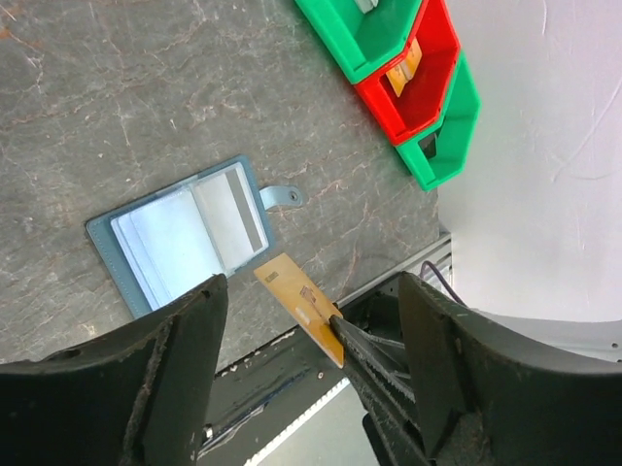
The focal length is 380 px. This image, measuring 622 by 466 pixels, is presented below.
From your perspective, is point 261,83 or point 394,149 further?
point 394,149

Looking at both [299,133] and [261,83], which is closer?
[261,83]

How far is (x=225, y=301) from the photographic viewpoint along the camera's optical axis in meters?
0.14

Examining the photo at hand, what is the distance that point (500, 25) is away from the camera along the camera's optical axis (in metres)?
0.62

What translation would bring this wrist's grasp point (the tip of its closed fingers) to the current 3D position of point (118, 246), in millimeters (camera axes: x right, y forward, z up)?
(-150, 140, 10)

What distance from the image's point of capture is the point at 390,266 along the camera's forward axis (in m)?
0.62

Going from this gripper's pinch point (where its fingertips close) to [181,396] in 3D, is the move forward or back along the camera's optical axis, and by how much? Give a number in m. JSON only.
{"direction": "back", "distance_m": 0.054}

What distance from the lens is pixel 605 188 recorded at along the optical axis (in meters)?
0.59

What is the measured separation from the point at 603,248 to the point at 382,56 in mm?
489

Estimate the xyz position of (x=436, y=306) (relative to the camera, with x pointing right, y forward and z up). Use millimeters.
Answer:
(33, 106, -20)

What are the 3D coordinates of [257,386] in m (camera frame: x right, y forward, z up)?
(-0.066, 0.416, -0.168)

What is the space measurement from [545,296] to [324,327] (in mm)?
675

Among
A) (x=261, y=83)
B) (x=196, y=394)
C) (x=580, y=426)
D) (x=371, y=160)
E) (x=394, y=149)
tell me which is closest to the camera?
(x=580, y=426)

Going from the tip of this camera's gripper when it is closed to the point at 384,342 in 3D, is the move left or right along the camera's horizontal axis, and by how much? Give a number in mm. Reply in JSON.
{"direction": "right", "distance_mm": 38}

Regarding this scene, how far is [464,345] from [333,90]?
441 millimetres

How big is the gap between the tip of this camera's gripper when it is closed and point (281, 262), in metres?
0.05

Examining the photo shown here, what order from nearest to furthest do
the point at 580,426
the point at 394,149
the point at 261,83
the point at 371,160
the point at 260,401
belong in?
the point at 580,426 → the point at 261,83 → the point at 260,401 → the point at 371,160 → the point at 394,149

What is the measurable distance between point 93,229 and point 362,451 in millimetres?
520

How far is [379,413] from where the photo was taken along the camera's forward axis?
0.17m

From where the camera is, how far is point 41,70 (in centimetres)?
24.9

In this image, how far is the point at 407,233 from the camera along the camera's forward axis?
25.61 inches

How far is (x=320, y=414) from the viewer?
50.2cm

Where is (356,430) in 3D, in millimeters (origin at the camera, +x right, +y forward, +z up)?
(60, 573, -298)

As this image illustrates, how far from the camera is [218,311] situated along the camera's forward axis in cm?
12.9

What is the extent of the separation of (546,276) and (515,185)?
17.7 cm

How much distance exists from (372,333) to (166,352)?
0.49m
